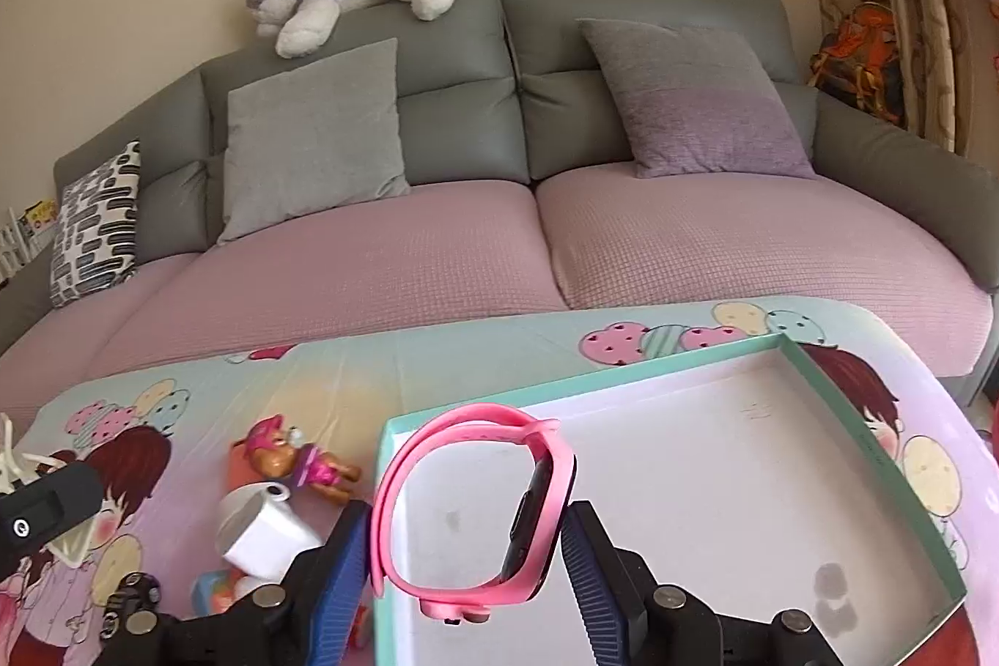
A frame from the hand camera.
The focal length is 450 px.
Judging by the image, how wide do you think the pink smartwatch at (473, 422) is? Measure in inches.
1.9 inches
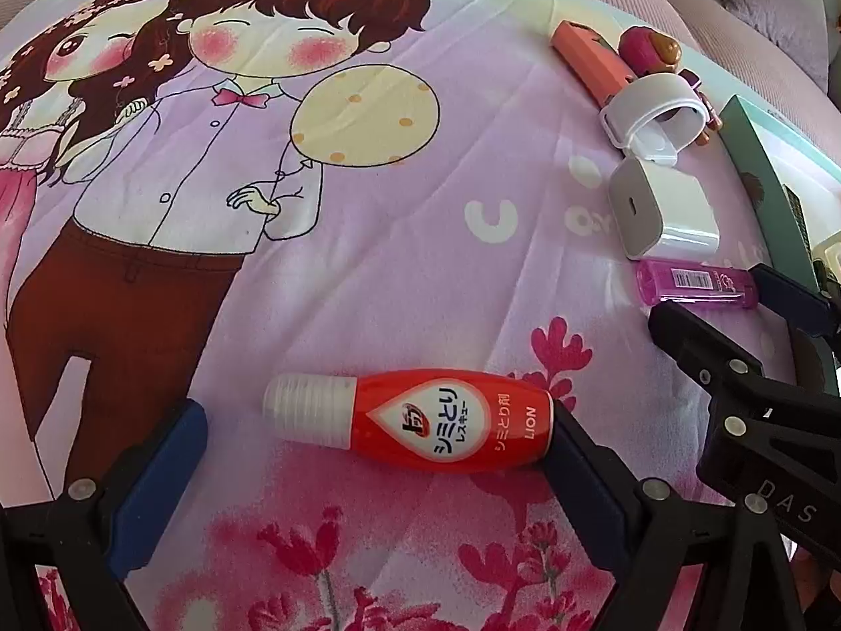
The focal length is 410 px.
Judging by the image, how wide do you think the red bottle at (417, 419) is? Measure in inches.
1.0 inches
